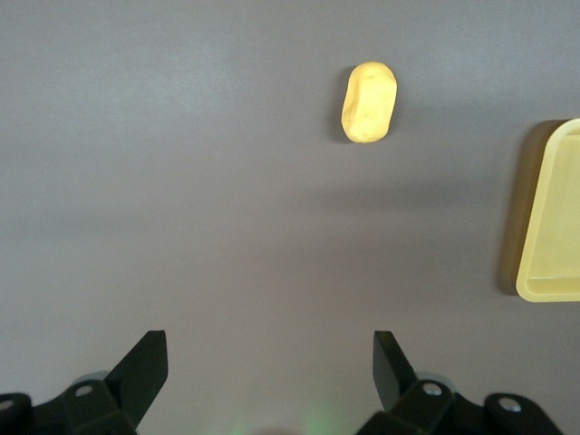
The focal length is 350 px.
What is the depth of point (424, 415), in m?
0.09
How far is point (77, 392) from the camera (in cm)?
10.4
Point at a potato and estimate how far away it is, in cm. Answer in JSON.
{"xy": [372, 91], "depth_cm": 37.8}
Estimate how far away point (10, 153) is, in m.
0.46
